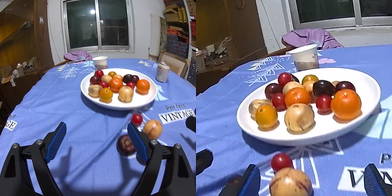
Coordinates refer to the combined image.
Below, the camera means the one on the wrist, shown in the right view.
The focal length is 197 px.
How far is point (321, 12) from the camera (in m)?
1.517
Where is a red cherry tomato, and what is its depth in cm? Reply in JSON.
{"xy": [281, 161], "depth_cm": 23.0}
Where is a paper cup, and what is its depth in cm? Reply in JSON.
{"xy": [304, 56], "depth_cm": 45.5}
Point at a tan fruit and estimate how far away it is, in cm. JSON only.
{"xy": [291, 188], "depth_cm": 18.1}
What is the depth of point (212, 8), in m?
1.325
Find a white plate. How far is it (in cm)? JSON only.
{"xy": [362, 88], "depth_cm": 36.3}
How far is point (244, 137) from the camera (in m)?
0.326
